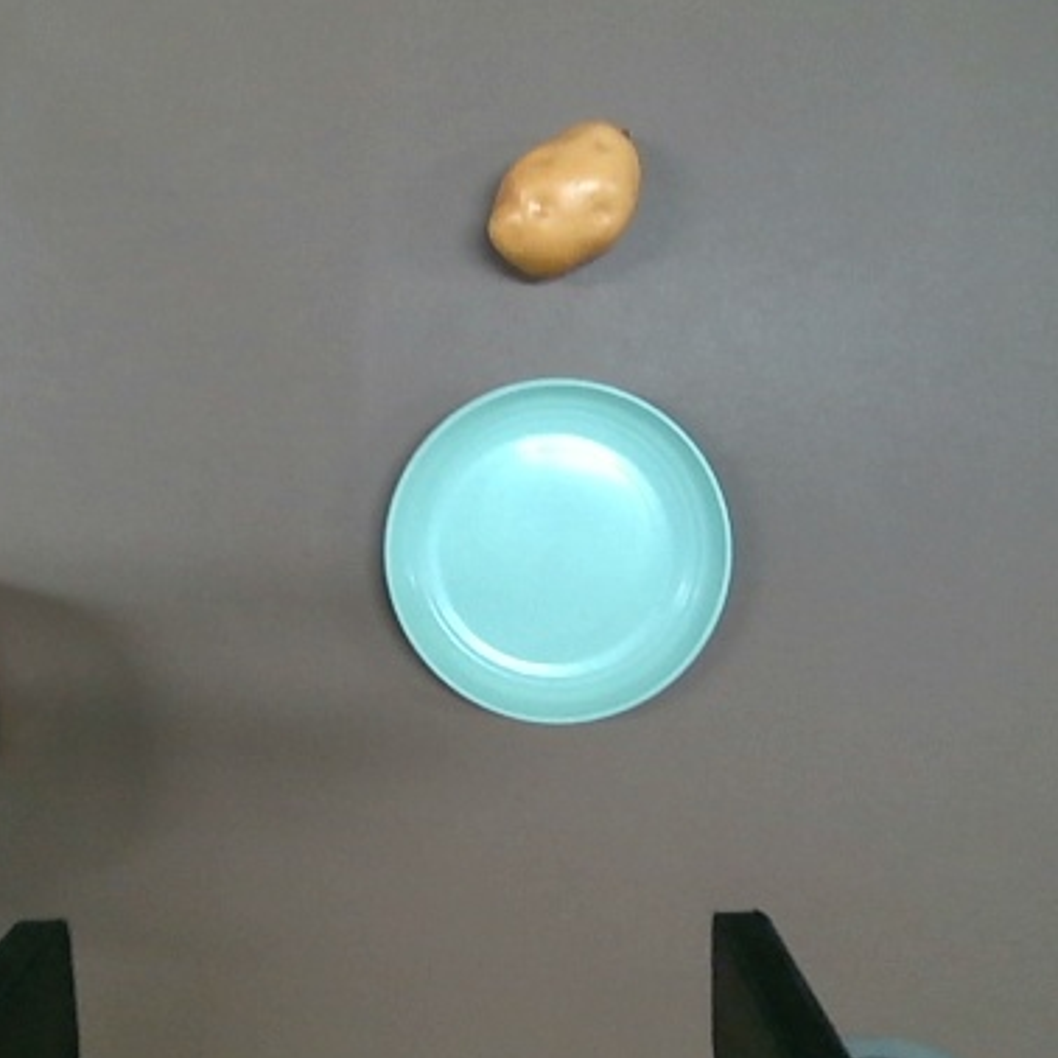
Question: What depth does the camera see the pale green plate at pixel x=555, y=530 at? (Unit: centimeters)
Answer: From where the picture was taken, the pale green plate at pixel x=555, y=530 is about 63.1 centimeters away.

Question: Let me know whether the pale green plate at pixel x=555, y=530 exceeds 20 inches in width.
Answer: no

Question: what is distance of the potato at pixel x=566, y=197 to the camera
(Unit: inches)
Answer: Looking through the camera, the potato at pixel x=566, y=197 is about 22.6 inches away.

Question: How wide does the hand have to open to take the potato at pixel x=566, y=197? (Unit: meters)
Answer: The estimated width of the potato at pixel x=566, y=197 is 0.088 meters.

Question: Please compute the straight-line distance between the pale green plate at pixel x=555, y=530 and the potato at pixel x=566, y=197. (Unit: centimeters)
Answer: From the pale green plate at pixel x=555, y=530 to the potato at pixel x=566, y=197 it is 18.6 centimeters.

